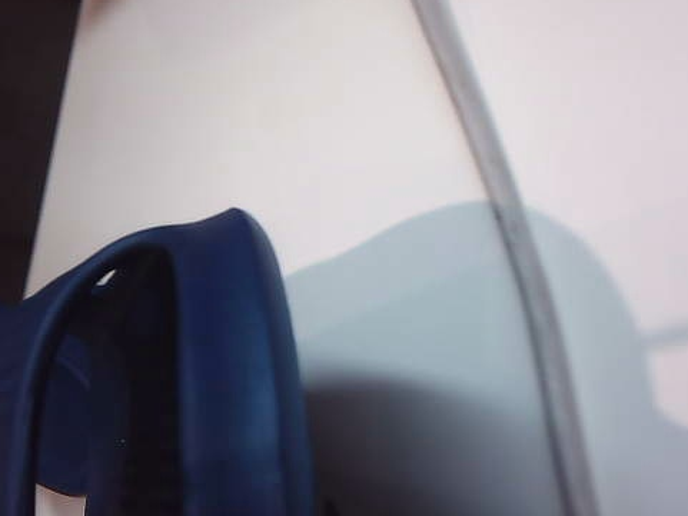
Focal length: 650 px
Which one's nearer, the surface at (388,169) or the surface at (628,266)?
A) the surface at (628,266)
B) the surface at (388,169)
A
Is the separation between the surface at (326,250) and the camera under 60 cm?
A) Yes
B) No
A
Estimate how far from the lens the surface at (185,30) is.
A) 47.0 cm
B) 22.3 cm
A
What's the distance from my viewpoint to the surface at (657,278)?
A) 15.4 cm
B) 29.4 cm
A
How far away from the viewer does the surface at (426,380) sit?
A) 81.9 cm
B) 21.1 cm
C) 41.5 cm
B
How far back from the lens is the surface at (248,499)?
A) 5.3 cm
B) 8.9 cm
B
Using depth, how far is the surface at (657,278) from the surface at (248,499)?
A) 47.2 cm
B) 18.1 cm
C) 11.2 cm
D) 29.2 cm
C
